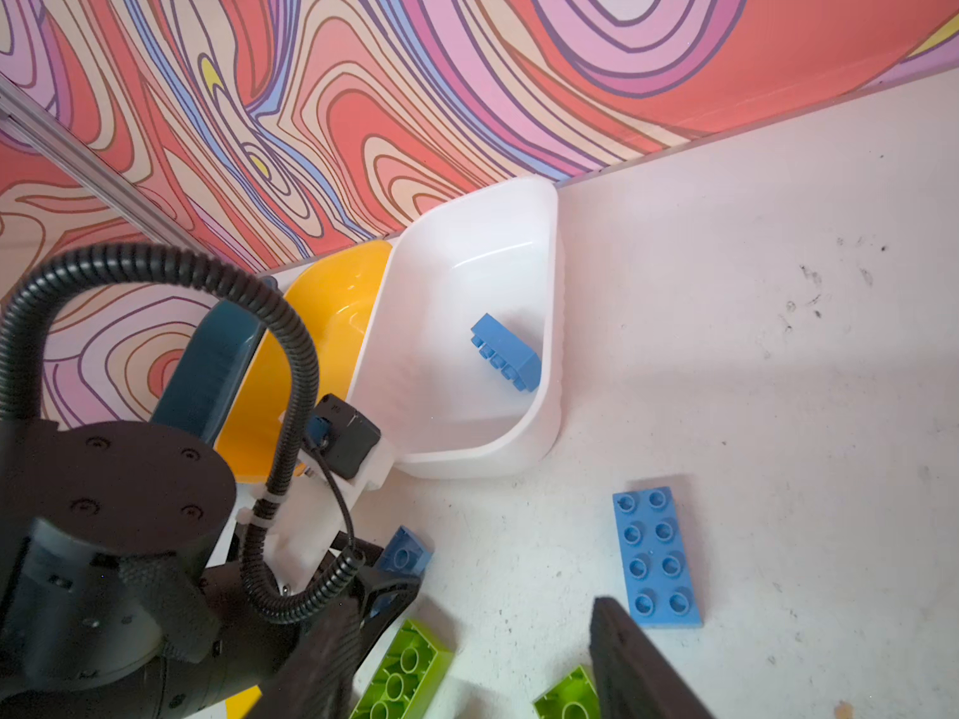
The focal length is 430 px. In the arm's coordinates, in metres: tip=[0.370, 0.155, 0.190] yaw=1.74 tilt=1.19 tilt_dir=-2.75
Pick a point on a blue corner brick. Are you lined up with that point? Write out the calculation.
Blue corner brick: pixel (497, 343)
Going straight down, the gripper lands at: (628, 682)
Offset right in the image ≈ -0.041 m
Offset up in the image ≈ 0.203 m
Image right, in the arm's axes = (cos(yaw), sin(yaw)) = (cos(1.74), sin(1.74)) = (-0.168, 0.986)
Image up, in the arm's axes = (-sin(yaw), cos(yaw)) = (-0.986, -0.168)
Move = offset right × image right + offset up × image up = -0.041 × (-0.168, 0.986) + 0.203 × (-0.986, -0.168) = (-0.193, -0.075) m
New position = tip + move = (0.370, 0.155) + (-0.193, -0.075) = (0.177, 0.080) m
Distance to move = √((-0.193)² + (-0.075)²) = 0.207 m
Lined up (within 0.02 m)? 0.207 ≥ 0.02, so no
